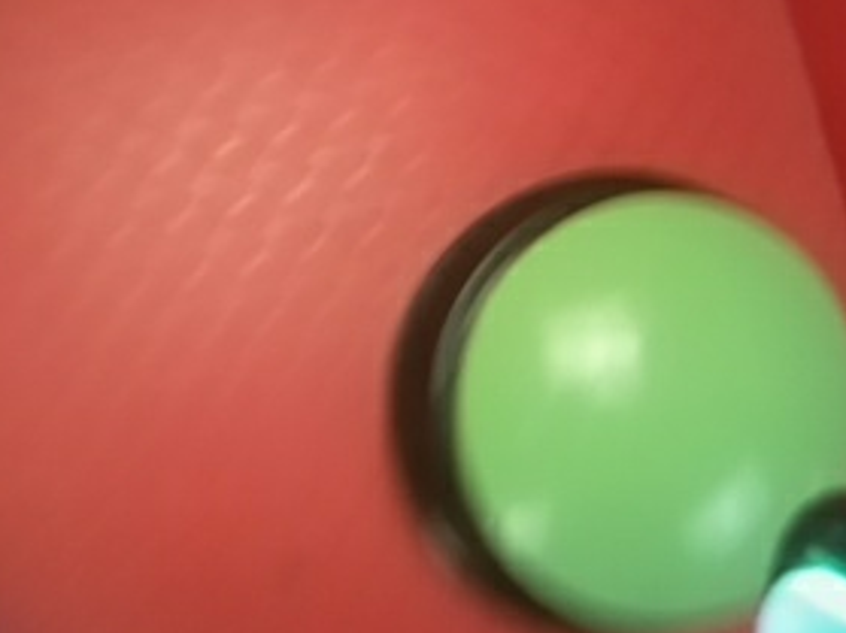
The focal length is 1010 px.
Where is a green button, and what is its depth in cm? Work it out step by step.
Pixel: (659, 395)
Edge pixels: (517, 581), (783, 236)
Size in pixels = √((783 − 517)² + (581 − 236)²) = 436 px
Actual size ≈ 7.7 cm
Depth = focal length × actual size / size in pixels = 1010 × 7.7 / 436 = 17.8 cm
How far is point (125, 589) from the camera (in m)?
0.192
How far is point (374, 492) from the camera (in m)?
0.198
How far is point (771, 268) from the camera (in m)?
0.177
